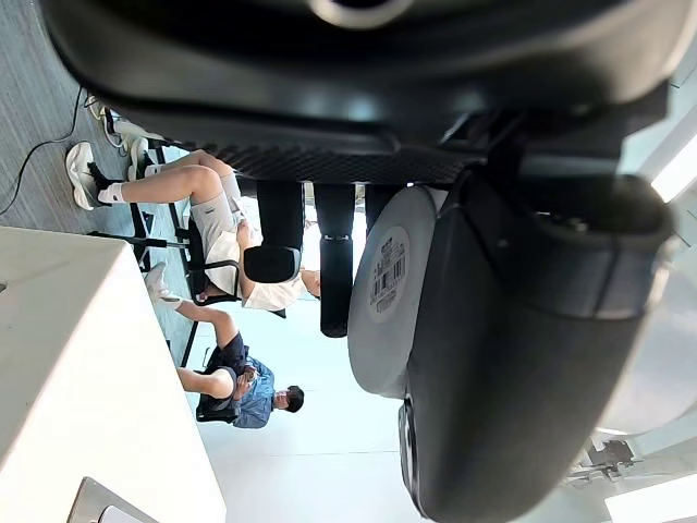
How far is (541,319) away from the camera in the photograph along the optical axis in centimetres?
4.5

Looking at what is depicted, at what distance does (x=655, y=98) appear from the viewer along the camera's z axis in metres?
0.045

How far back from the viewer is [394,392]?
81 mm

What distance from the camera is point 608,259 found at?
4.1 centimetres

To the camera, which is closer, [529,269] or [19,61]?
[529,269]

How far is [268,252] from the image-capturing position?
13.6 cm

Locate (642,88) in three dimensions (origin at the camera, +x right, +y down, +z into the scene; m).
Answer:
(0.038, -0.026, 0.044)

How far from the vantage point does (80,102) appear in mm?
1339

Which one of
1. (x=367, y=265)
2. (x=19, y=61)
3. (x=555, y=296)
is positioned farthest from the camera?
(x=19, y=61)

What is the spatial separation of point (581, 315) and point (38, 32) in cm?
174.2

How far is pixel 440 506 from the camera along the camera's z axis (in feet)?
0.214

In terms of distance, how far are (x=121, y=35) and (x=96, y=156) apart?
1986 mm

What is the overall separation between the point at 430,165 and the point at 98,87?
0.059m

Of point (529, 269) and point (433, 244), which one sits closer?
point (529, 269)

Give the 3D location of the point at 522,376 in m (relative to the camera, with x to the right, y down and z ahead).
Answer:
(0.023, 0.015, 0.049)

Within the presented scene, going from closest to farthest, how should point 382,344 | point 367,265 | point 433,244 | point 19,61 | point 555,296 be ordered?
point 555,296, point 433,244, point 382,344, point 367,265, point 19,61

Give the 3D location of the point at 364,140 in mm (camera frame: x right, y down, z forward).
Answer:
(0, -23, 53)

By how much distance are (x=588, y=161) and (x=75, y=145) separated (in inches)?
73.85

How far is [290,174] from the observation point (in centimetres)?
9.1

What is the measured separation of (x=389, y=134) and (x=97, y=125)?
2014 millimetres

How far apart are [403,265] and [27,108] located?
5.313 feet

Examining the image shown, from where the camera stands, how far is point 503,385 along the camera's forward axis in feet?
0.166
